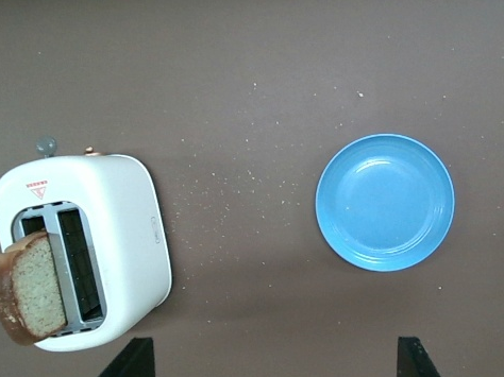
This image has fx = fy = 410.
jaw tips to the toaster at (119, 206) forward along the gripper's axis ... 0.32 metres
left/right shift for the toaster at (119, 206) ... left: 0.21 metres
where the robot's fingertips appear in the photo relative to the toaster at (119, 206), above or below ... below
